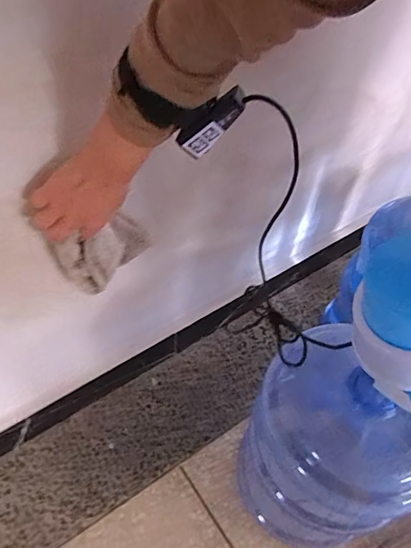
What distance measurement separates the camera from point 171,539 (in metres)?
0.80

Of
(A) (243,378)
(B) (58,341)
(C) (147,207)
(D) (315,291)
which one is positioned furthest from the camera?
(D) (315,291)

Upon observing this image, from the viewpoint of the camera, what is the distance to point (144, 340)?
886 mm

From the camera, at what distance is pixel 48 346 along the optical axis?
2.405 feet

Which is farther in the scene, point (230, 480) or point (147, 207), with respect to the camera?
point (230, 480)

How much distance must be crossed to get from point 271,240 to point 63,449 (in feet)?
1.83

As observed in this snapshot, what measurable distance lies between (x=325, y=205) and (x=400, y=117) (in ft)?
0.70

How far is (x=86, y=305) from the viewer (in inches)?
28.25

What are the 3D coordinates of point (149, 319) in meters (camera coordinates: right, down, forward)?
(-0.103, 0.084, 0.854)

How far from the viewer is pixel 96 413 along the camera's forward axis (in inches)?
36.13

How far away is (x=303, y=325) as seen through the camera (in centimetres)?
106.6

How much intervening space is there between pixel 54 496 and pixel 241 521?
1.098 feet

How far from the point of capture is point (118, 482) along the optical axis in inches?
33.46

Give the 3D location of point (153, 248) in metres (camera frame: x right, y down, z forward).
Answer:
(-0.079, -0.039, 0.702)

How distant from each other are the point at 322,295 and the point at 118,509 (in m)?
0.64

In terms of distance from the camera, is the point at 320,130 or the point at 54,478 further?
the point at 54,478

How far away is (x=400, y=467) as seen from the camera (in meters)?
0.55

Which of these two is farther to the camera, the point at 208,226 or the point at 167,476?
the point at 167,476

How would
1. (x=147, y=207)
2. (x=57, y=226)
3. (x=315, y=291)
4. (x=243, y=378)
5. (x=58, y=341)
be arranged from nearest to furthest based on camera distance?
1. (x=57, y=226)
2. (x=147, y=207)
3. (x=58, y=341)
4. (x=243, y=378)
5. (x=315, y=291)

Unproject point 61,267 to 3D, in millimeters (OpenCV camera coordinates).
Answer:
(-174, -7, 562)

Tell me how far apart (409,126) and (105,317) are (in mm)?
711

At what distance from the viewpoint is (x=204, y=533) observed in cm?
81.6

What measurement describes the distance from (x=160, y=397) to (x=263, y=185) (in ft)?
1.56
